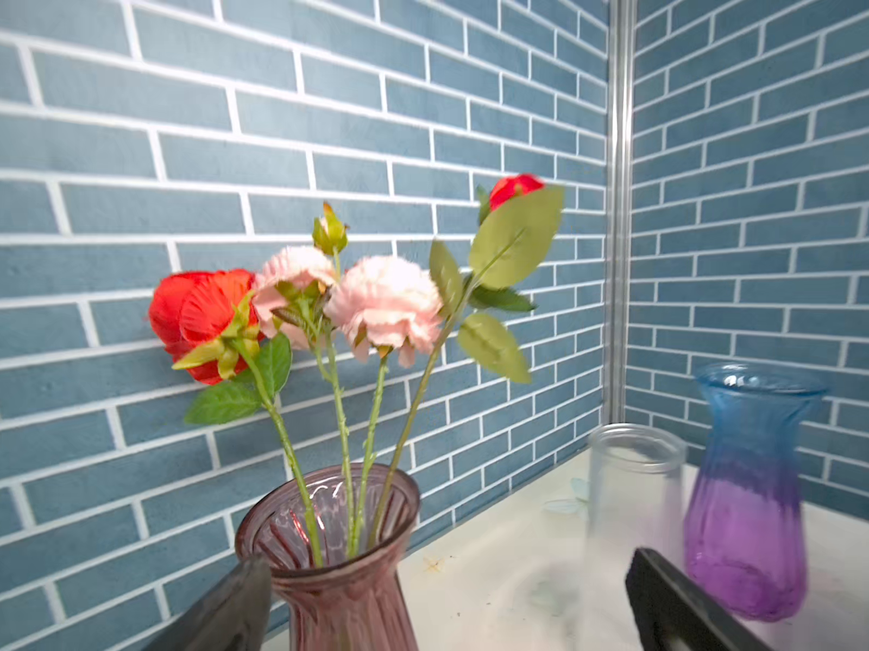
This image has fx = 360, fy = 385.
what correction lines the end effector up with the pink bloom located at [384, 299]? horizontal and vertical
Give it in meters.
0.042 to the left / 0.009 up
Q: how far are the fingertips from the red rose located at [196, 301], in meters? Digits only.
0.255
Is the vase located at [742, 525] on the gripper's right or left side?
right
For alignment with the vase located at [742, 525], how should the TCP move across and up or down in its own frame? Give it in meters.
0.282 to the right / 0.213 down
